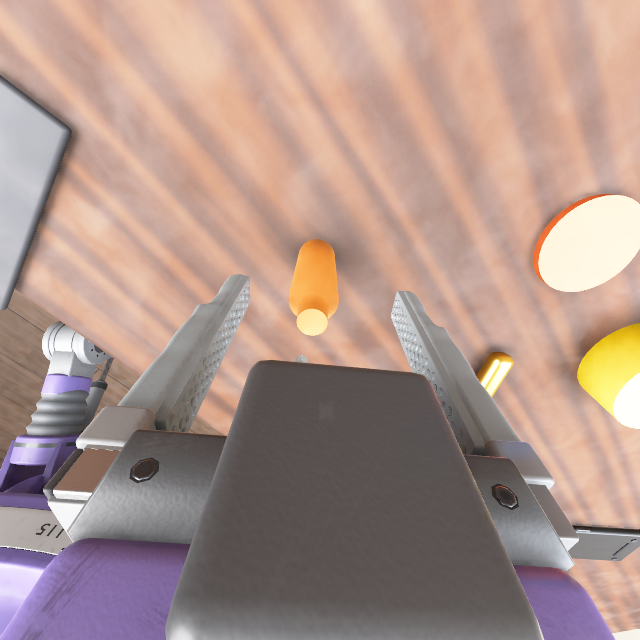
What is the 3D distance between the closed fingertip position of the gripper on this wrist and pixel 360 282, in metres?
0.064

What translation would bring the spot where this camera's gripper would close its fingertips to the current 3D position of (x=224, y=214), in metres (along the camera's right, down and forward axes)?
(-0.065, -0.057, 0.031)

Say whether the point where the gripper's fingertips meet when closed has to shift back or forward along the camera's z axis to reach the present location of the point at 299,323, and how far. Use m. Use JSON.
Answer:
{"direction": "back", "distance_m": 0.034}

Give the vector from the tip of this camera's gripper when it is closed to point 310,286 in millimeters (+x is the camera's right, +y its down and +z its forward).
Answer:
(-6, -3, -24)

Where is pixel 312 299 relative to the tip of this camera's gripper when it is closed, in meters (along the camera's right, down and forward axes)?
(-0.005, 0.004, -0.030)

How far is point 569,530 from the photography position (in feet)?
0.206

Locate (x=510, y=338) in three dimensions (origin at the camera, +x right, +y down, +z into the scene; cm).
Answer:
(15.8, 1.5, 24.6)

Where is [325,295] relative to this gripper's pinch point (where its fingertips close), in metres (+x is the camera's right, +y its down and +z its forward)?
(0.001, 0.001, -0.024)

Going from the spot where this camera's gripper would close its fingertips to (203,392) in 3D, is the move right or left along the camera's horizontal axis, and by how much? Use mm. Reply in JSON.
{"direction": "left", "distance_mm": 41}

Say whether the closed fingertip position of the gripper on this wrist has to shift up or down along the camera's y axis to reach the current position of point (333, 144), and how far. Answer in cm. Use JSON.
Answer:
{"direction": "up", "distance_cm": 9.2}

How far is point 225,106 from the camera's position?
170 mm

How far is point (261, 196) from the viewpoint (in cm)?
19.4

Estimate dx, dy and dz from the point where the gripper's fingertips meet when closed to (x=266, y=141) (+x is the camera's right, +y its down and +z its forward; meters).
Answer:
(-0.033, -0.094, 0.010)

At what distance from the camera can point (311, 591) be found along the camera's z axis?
0.081 ft

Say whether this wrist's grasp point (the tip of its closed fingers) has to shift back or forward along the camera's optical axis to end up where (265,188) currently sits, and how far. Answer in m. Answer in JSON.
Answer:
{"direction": "forward", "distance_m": 0.023}

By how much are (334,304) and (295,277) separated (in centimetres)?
2.7

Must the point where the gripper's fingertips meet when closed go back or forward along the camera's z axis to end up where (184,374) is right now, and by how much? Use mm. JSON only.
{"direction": "back", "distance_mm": 77}

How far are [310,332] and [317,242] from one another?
0.282 feet

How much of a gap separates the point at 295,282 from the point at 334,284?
0.020m

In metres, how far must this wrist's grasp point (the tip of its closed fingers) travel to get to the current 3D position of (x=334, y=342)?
0.089
